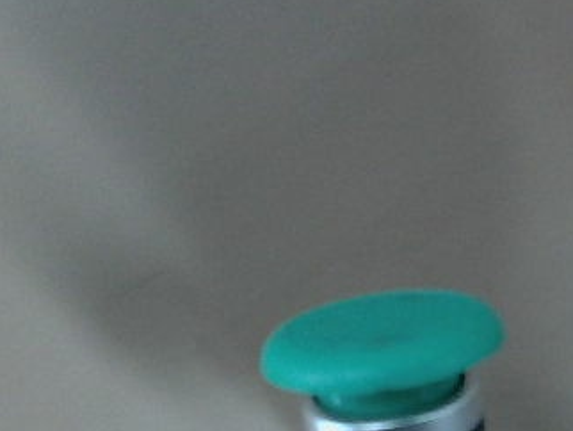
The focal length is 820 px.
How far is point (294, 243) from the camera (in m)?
0.219
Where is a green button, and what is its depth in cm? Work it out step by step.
Location: (376, 357)
Opposite edges: (264, 372), (500, 339)
Apparent size = √((500 - 264)² + (372 - 339)²) = 238 px
Actual size ≈ 4.4 cm
Distance from the camera = focal length × actual size / apparent size = 820 × 4.4 / 238 = 15.2 cm
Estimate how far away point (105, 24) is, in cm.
20.4
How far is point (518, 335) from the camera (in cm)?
22.7
